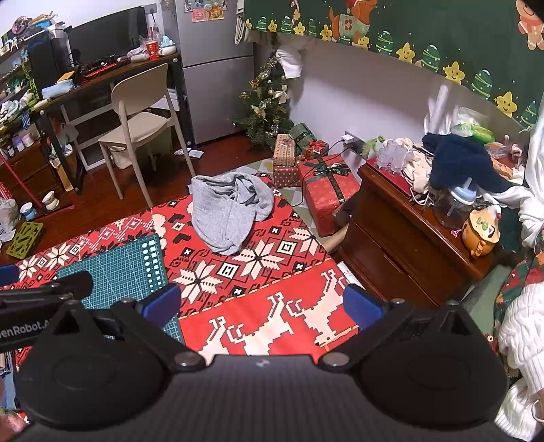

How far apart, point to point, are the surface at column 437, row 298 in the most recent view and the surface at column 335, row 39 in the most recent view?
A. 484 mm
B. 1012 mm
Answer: B.
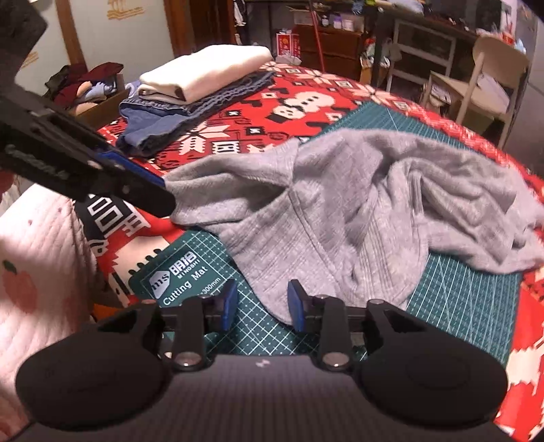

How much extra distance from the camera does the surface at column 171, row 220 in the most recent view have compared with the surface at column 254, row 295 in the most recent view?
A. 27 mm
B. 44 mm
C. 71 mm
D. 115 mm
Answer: B.
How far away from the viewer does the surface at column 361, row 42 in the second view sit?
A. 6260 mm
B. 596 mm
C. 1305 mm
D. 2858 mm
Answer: C.
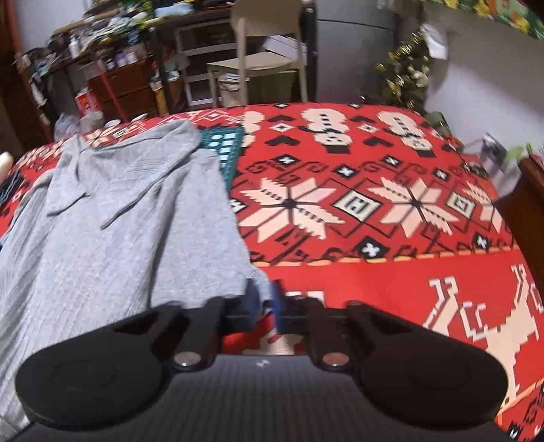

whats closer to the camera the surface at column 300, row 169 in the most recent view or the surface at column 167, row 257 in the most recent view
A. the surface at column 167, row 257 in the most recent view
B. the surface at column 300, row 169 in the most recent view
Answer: A.
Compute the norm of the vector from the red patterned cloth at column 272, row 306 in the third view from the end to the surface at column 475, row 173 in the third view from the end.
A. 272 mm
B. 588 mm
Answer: B.
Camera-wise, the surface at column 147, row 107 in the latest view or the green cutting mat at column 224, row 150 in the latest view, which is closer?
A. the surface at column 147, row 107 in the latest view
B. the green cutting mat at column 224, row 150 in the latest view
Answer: B.
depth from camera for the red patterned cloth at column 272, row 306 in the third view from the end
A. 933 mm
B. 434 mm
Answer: B.
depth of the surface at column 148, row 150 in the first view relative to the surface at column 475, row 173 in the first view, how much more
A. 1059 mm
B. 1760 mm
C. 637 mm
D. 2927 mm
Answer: A.
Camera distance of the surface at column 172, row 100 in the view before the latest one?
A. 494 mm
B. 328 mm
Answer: B.
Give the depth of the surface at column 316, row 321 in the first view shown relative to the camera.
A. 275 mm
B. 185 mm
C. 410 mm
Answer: C.
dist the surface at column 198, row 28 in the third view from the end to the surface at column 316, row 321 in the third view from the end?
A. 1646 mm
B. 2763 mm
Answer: A.
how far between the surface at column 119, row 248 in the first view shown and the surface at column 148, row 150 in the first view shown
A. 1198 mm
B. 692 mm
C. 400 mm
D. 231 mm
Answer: A.
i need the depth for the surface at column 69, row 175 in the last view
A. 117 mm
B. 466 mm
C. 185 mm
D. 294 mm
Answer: D.
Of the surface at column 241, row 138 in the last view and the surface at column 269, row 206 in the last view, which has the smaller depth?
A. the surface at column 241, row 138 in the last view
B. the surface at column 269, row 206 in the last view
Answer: B.
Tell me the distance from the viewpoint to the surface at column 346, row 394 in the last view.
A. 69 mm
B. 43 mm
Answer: B.
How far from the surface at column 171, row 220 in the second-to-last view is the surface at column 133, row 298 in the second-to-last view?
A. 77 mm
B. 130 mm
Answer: A.
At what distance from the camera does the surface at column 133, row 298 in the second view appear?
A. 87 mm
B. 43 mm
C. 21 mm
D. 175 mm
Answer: D.
